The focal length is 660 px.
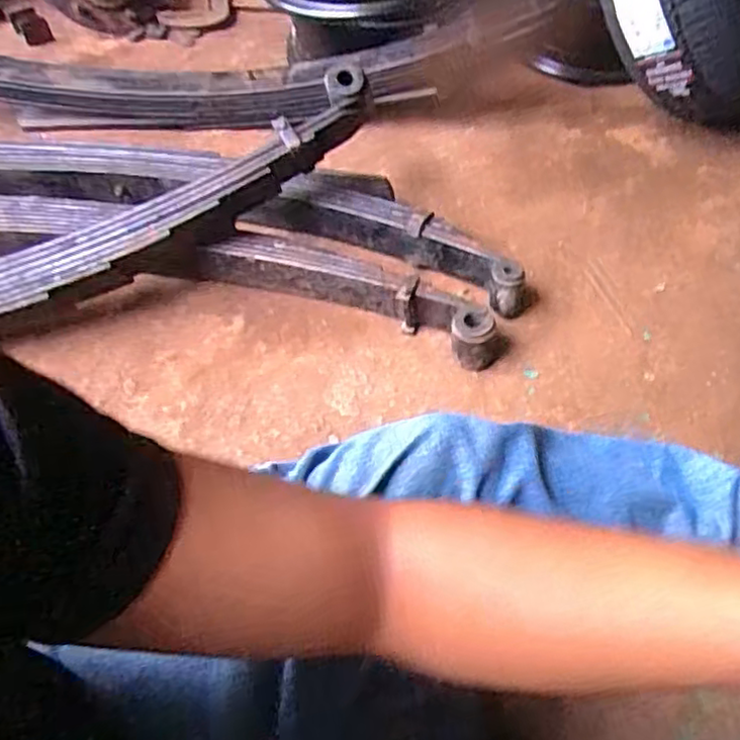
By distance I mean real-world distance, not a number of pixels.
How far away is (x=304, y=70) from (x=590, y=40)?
594mm

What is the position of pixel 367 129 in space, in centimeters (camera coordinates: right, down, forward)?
(0.4, -44.2, 122.8)

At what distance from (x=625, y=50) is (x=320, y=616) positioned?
1.13 m

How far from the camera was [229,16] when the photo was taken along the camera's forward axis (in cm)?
150.7

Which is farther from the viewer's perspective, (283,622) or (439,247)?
(439,247)

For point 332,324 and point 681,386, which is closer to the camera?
point 681,386

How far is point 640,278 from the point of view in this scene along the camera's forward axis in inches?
40.48

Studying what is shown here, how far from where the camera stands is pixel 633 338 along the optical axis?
3.176ft

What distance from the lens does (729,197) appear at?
1.11m

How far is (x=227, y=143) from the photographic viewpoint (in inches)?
51.36

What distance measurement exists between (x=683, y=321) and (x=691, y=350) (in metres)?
0.06

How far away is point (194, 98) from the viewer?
1.26 meters

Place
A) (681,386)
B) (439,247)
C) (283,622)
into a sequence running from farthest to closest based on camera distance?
(439,247), (681,386), (283,622)

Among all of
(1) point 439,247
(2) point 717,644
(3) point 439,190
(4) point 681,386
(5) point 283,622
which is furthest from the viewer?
(3) point 439,190

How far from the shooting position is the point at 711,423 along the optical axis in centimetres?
88.4

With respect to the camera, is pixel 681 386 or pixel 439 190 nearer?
pixel 681 386

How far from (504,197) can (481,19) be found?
0.33m

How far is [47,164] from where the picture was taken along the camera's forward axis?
45.66 inches

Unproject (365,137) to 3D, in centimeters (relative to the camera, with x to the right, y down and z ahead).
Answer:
(0.0, -42.4, 122.0)

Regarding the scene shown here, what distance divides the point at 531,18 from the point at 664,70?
298mm

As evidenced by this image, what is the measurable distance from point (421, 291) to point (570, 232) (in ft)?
1.06

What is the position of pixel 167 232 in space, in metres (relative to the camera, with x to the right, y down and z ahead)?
(-0.265, -0.191, 0.975)

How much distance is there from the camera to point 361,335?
39.97 inches
